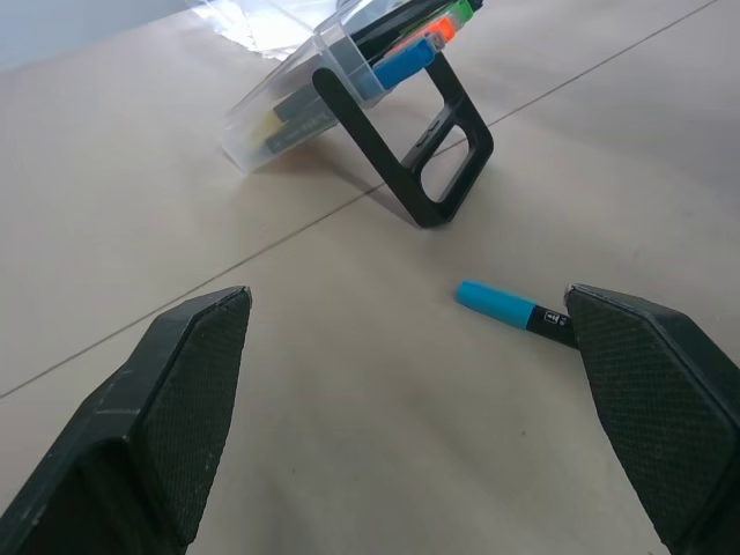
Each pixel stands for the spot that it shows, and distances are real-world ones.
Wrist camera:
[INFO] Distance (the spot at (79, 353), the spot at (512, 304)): 19.6 centimetres
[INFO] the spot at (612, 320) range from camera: 8.2 centimetres
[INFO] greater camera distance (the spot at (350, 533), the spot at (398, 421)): the spot at (398, 421)
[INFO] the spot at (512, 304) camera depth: 19.3 centimetres
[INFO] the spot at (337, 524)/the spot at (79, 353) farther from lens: the spot at (79, 353)
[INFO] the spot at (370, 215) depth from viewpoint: 25.0 centimetres
